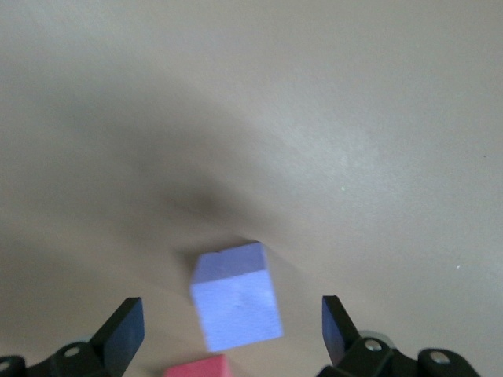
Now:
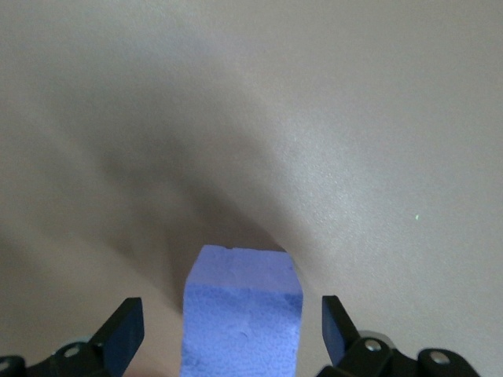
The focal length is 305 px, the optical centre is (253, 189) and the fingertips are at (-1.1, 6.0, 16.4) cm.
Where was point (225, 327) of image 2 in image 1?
[223, 306]
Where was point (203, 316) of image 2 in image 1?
[207, 303]
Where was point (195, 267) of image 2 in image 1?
[195, 273]
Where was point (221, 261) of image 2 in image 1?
[213, 263]
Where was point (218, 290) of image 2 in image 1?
[212, 284]
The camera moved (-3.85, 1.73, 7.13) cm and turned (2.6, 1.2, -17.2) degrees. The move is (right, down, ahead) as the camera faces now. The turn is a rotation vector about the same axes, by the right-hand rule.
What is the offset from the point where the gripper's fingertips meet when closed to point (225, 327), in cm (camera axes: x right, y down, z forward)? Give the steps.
Same point in image 1: (223, 306)
Lens distortion: small
With the camera's turn undone = (223, 306) rotated by (-2.6, -1.2, 17.2) degrees = (180, 307)
Parallax in x = 180 − 225 = -45 px
Pixels from centre = 180 − 253 = -73 px
Depth = (focal length × move right − pixels from centre × move ahead) / parallax = (305 × (-3.85) − (-73) × 7.13) / (-45) = (-1174.25 − (-520.49)) / (-45) = -653.76 / (-45) = 14.5 cm
Right of the camera = (x − centre x) × depth / focal length = (225 − 253) × 14.5 / 305 = -1.3 cm
Down from the camera = (y − centre y) × depth / focal length = (327 − 189) × 14.5 / 305 = 6.6 cm
From the fingertips = (right, down, depth) − fingertips = (-1.3, 6.6, 14.5) − (-1.1, 6.0, 16.4) = (-0.2, 0.6, -1.9) cm
Would closing now pinch that exact spot? yes
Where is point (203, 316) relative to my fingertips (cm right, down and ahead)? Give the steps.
Same point in image 1: (207, 303)
Lens distortion: small
With the camera's turn undone = (207, 303) rotated by (-2.6, -1.2, 17.2) degrees = (165, 299)
Parallax in x = 165 − 203 = -38 px
Pixels from centre = 165 − 253 = -88 px
Depth = (focal length × move right − pixels from centre × move ahead) / parallax = (305 × (-3.85) − (-88) × 7.13) / (-38) = (-1174.25 − (-627.44)) / (-38) = -546.81 / (-38) = 14.4 cm
Right of the camera = (x − centre x) × depth / focal length = (203 − 253) × 14.4 / 305 = -2.4 cm
Down from the camera = (y − centre y) × depth / focal length = (316 − 189) × 14.4 / 305 = 6.0 cm
From the fingertips = (right, down, depth) − fingertips = (-2.4, 6.0, 14.4) − (-1.1, 6.0, 16.4) = (-1.3, 0.0, -2.0) cm
Would closing now pinch that exact spot? yes
